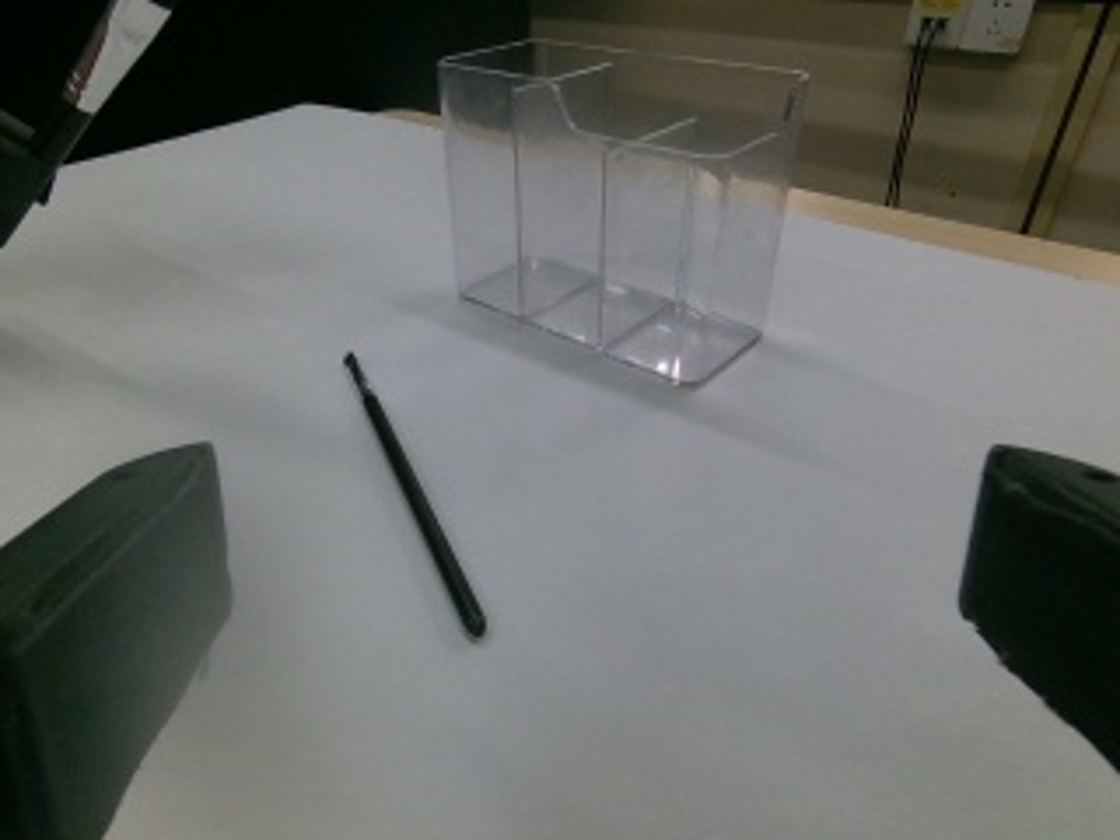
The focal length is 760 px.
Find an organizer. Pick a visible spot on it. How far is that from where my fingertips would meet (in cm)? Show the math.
Where the fingertips would meet: pixel (583, 462), depth ≈ 11.2 cm
Organizer: pixel (621, 148), depth ≈ 24.9 cm
Ahead = object depth - fingertip depth = 24.9 - 11.2 = 13.7 cm
Right of the fingertips ≈ 2.3 cm
Down from the fingertips ≈ -9.5 cm
Total distance = √(ahead² + right² + down²) = √(13.7² + 2.3² + (-9.5)²) = 16.8 cm
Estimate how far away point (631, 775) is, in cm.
16.2
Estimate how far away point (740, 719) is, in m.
0.17
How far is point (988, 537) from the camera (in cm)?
8.1
